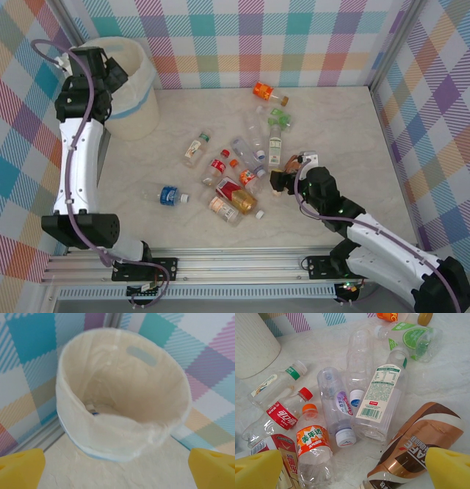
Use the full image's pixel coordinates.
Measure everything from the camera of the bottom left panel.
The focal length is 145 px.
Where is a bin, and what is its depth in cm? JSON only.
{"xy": [121, 434], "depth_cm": 20.0}
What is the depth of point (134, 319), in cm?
40.8
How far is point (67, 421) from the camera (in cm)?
25.0
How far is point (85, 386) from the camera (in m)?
0.419
